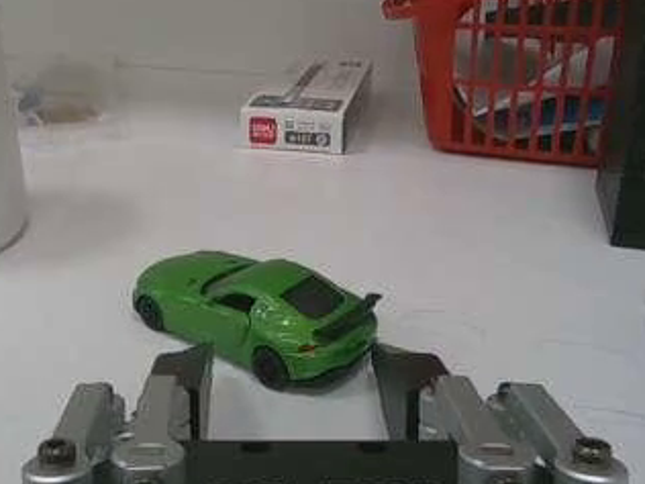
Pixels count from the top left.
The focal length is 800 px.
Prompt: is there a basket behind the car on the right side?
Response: Yes, there's a basket at the back right.

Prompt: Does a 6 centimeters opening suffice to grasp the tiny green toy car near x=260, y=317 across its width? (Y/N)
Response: Y

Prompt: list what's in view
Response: green toy car, white box, red basket, gripper jaws, white cylindrical object at left edge, dark object at right edge, blurry clear item at back left

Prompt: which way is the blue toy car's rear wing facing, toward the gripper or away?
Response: The toy car is green, not blue, and its rear wing is on the end nearer the gripper.

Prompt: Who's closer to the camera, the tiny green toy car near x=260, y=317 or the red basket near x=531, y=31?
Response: the tiny green toy car

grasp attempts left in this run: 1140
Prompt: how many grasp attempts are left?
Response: There are 1140 grasp attempts left in this run.

